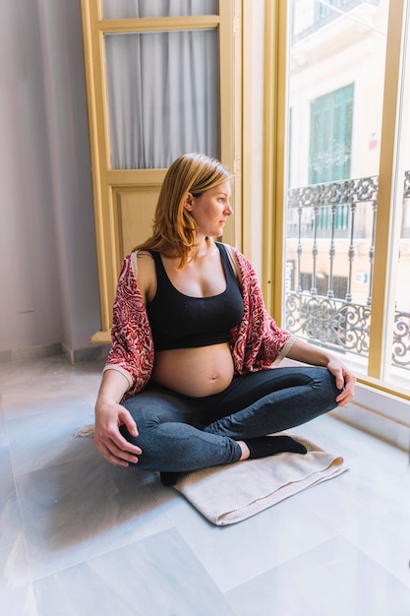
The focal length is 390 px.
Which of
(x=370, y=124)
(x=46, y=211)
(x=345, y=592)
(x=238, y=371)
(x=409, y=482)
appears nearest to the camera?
(x=345, y=592)

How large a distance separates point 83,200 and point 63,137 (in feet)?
1.06

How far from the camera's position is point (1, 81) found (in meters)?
2.05

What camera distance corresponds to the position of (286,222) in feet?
6.42

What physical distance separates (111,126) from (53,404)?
1.30 meters

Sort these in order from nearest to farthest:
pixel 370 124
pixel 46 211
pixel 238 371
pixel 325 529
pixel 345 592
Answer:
pixel 345 592 → pixel 325 529 → pixel 238 371 → pixel 370 124 → pixel 46 211

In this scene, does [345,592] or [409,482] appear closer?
[345,592]

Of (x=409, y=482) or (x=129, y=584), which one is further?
(x=409, y=482)

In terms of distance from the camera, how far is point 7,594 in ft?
2.49

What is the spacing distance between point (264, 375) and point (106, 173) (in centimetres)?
123

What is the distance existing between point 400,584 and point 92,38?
219 centimetres

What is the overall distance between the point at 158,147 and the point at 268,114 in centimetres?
55

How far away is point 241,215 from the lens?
1.88 metres

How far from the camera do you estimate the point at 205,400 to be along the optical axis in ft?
3.99

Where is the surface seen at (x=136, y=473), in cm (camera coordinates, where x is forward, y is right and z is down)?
(114, -20, 48)

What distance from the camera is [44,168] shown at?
222 cm

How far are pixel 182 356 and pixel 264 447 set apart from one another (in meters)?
0.37

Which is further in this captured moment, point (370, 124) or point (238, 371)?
point (370, 124)

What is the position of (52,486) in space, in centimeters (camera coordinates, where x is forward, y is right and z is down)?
(110, -42, 50)

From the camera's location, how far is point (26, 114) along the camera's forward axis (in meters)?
2.13

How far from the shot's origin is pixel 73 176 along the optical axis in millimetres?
2090

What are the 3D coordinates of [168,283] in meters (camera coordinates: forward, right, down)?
(1.16, -0.11, -0.07)

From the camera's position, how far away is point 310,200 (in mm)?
1987
